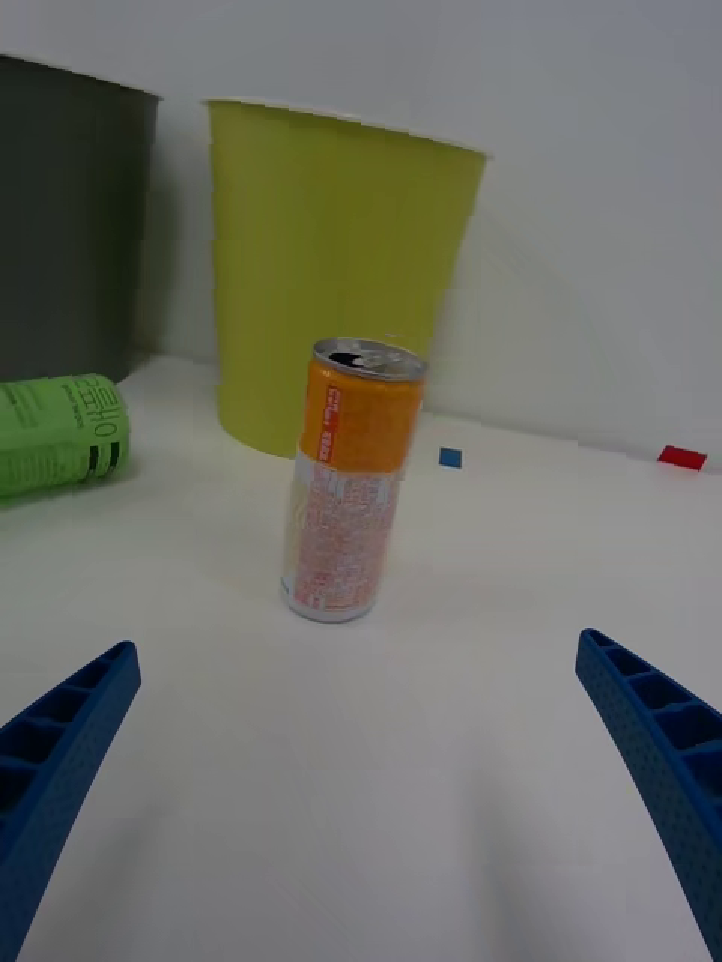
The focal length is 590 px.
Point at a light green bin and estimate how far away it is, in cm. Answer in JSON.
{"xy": [322, 287], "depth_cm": 38.3}
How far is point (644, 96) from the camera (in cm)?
46.6
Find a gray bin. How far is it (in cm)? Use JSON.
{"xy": [68, 242], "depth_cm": 42.3}
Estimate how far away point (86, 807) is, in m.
0.198
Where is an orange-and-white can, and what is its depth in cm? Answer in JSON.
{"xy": [351, 481], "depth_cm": 25.8}
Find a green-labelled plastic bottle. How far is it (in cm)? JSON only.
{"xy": [57, 433], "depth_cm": 32.8}
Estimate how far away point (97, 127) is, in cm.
39.2
